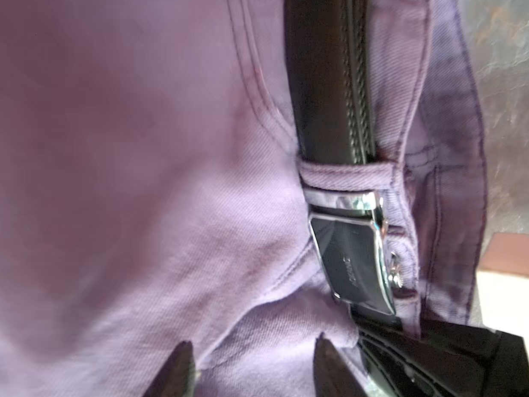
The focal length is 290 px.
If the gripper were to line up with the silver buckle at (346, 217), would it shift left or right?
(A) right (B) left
A
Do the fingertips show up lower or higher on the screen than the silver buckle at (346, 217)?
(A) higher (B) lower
B
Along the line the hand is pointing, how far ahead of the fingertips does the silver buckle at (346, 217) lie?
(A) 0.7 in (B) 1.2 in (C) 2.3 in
C
